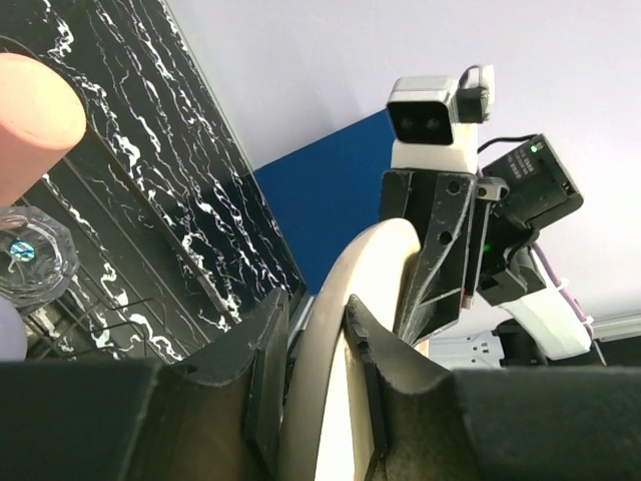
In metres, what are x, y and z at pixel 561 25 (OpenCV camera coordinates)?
(0.384, -0.351, 0.619)

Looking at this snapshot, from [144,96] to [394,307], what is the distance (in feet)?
1.66

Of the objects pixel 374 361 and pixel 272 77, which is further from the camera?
pixel 272 77

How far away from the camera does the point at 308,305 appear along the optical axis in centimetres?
79.8

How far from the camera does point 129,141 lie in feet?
1.64

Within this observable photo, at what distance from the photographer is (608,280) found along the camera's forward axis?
765 mm

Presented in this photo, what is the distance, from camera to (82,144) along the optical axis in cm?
43.5

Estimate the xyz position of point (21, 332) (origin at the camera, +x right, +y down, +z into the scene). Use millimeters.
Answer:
(-151, 44, 194)

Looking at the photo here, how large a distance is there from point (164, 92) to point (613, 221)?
815 mm

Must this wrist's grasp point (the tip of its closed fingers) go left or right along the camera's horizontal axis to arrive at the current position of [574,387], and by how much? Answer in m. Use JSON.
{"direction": "right", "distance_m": 0.024}

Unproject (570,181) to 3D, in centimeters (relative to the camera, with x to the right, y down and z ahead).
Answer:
(18.4, -4.6, 28.6)

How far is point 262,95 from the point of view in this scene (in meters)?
0.78

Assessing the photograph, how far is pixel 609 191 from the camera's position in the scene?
0.70m

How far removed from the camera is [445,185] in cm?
24.5

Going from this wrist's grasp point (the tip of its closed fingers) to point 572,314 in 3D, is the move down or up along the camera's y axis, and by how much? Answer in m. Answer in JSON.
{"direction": "down", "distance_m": 0.062}

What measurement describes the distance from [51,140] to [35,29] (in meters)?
0.30

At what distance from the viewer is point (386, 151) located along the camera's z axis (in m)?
0.67

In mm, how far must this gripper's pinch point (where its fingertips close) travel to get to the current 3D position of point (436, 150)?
162

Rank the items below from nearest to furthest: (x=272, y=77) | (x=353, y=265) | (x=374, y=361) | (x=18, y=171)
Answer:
1. (x=374, y=361)
2. (x=353, y=265)
3. (x=18, y=171)
4. (x=272, y=77)

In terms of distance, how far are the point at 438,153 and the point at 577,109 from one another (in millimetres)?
559

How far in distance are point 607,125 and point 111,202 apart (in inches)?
30.48

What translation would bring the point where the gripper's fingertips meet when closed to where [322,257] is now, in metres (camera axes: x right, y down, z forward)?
(0.002, 0.006, 0.631)

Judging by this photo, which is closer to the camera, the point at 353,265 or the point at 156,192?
the point at 353,265

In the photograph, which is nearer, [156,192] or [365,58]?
[156,192]

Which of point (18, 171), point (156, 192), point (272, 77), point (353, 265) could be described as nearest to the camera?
point (353, 265)

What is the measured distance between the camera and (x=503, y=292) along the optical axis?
359mm

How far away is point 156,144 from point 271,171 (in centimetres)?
24.4
